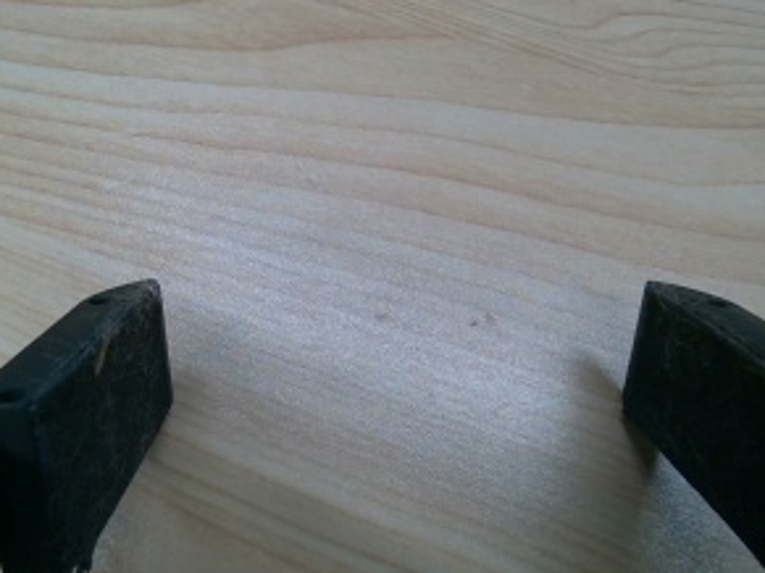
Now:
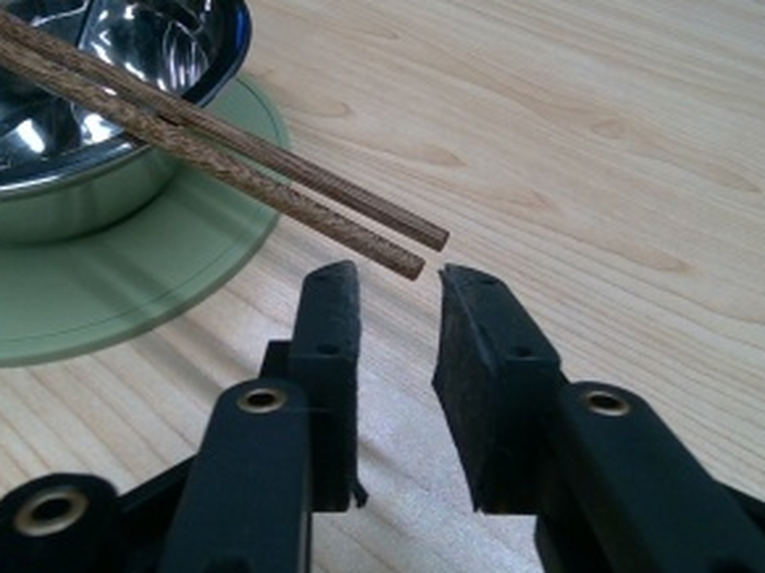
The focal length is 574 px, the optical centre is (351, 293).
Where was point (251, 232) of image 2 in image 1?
out of view
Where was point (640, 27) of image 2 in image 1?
out of view
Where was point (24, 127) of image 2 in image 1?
out of view
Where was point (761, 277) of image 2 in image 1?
out of view
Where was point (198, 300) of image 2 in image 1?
out of view
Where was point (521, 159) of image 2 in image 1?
out of view
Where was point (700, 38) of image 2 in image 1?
out of view
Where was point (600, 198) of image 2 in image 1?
out of view
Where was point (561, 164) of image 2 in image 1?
out of view
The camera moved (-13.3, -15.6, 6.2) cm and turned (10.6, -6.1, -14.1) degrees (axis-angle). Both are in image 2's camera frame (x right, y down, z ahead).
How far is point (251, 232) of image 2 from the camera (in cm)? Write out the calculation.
Match in image 1: out of view, so can't triangulate
Depth ≈ 18.0 cm
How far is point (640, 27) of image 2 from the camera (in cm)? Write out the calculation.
Match in image 1: out of view, so can't triangulate
Depth ≈ 28.4 cm
